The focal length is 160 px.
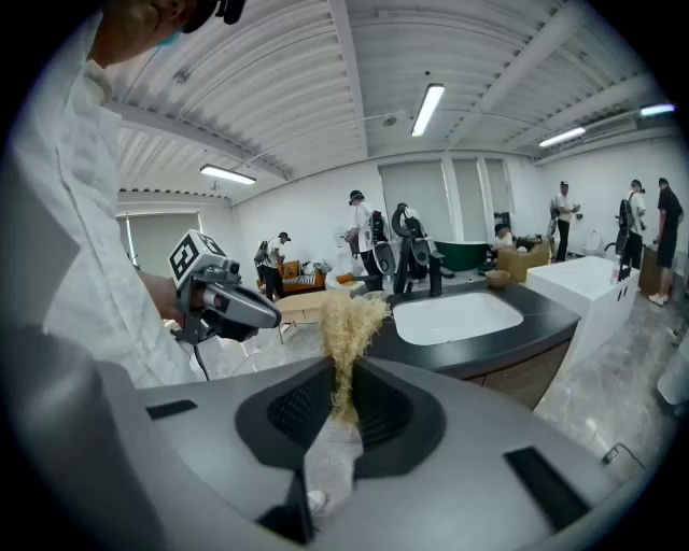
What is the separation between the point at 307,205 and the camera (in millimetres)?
3697

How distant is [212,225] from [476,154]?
260.76 inches

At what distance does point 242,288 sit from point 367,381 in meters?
0.240

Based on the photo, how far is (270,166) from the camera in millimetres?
2804

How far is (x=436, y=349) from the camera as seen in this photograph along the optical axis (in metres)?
0.378

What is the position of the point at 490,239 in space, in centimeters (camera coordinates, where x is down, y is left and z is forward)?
(-93.0, -357.9, 319.2)

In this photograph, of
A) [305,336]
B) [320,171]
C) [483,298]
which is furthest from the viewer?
[320,171]

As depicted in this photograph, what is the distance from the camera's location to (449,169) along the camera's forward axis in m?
3.031

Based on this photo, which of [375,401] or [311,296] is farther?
[311,296]

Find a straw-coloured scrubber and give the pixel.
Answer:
(348, 329)

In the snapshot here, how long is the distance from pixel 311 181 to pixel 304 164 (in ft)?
1.477

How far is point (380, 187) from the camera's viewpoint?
3425 mm

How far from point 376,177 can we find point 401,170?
2.146ft

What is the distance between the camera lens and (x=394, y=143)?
286.4cm

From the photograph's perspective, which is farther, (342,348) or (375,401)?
(342,348)

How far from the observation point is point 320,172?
346.8 centimetres

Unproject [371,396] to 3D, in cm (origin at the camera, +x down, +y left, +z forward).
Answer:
(7.1, -1.5, 8.3)

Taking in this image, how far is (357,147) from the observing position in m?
2.845
